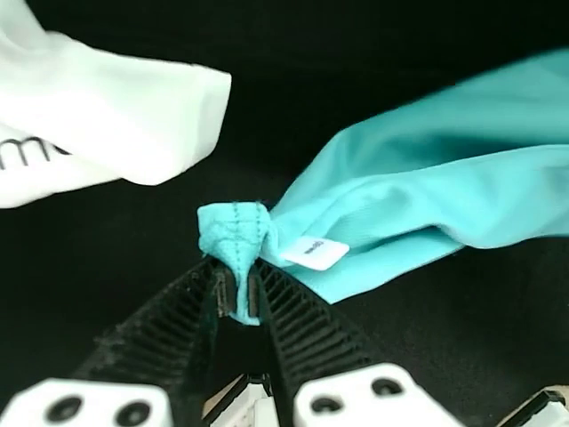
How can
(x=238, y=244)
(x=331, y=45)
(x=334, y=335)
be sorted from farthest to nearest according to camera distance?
(x=331, y=45), (x=238, y=244), (x=334, y=335)

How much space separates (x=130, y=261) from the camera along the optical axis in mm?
236

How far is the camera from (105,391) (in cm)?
7.1

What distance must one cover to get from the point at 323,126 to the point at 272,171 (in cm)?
3.6

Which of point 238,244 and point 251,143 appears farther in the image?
point 251,143

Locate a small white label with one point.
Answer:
(312, 254)

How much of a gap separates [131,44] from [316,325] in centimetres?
18.8

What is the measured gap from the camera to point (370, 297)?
23.6cm

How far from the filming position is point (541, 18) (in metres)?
0.19

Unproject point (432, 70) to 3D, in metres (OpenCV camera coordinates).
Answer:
(0.079, -0.069, 0.203)

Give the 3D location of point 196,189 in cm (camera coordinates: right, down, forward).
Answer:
(-4.4, -1.1, 22.7)

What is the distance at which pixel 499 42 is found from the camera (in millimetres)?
197

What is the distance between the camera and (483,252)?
0.22 metres

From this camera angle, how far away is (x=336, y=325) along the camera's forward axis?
0.314 feet

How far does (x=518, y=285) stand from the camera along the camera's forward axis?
22.5cm

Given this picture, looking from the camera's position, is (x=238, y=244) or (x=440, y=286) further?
(x=440, y=286)

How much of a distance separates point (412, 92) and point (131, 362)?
7.20 inches

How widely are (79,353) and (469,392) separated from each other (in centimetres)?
23.8
